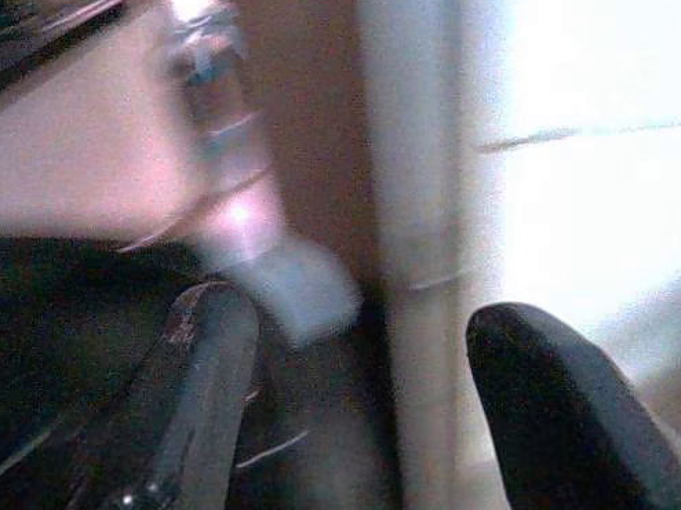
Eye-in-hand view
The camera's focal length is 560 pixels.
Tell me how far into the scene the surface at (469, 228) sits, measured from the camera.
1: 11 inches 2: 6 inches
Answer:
1
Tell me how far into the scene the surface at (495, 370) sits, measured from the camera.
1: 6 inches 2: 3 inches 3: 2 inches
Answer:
2
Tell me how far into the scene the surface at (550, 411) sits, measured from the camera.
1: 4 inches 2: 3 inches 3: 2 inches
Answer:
2
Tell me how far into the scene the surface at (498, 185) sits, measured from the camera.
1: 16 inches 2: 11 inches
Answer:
2
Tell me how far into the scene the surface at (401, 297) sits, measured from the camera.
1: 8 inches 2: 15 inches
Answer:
2
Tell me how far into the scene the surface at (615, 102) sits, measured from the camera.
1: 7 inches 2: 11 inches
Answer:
2
